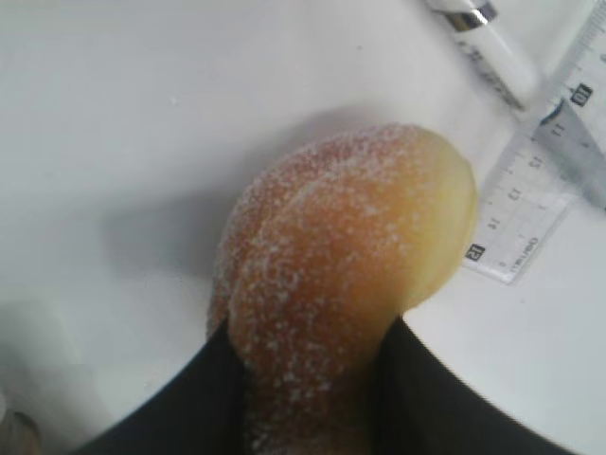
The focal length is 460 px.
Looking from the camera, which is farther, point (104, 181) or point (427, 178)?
point (104, 181)

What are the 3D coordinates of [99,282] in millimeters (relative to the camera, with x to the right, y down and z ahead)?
(-60, 20, 138)

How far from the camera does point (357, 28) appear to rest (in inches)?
4.60

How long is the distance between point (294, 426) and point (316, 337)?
0.017 meters

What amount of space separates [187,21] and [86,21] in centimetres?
2.3

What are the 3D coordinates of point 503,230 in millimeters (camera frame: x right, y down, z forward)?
(59, 5, 138)

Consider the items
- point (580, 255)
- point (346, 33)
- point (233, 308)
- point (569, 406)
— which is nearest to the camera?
point (233, 308)

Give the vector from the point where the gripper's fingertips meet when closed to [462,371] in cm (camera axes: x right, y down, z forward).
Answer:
(5.5, 2.6, 5.0)

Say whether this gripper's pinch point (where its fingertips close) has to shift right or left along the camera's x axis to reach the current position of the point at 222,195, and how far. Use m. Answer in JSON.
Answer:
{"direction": "left", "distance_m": 0.025}

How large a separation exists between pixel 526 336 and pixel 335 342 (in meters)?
0.111

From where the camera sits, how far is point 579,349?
174 mm

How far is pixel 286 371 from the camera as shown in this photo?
0.086m

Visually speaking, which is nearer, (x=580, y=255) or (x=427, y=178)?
(x=427, y=178)

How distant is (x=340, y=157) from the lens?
106mm

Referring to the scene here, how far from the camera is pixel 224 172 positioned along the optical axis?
0.421 feet

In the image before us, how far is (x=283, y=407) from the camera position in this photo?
3.41 inches

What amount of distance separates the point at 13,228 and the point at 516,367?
172 mm

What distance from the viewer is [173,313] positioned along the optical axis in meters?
0.145

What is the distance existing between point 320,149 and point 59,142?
67 millimetres

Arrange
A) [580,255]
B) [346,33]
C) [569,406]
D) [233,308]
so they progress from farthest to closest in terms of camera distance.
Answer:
1. [569,406]
2. [580,255]
3. [346,33]
4. [233,308]

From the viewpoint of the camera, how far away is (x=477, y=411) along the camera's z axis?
2.83 inches

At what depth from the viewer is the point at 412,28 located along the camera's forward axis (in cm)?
11.8

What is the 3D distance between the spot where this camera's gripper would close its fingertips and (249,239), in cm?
3.4

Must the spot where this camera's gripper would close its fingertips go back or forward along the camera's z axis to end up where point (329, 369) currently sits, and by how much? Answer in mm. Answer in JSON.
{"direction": "back", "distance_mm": 35}

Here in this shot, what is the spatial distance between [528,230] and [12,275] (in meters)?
0.150

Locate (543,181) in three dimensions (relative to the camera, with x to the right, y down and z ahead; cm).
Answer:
(6.8, -0.9, 13.4)

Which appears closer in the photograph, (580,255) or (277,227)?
(277,227)
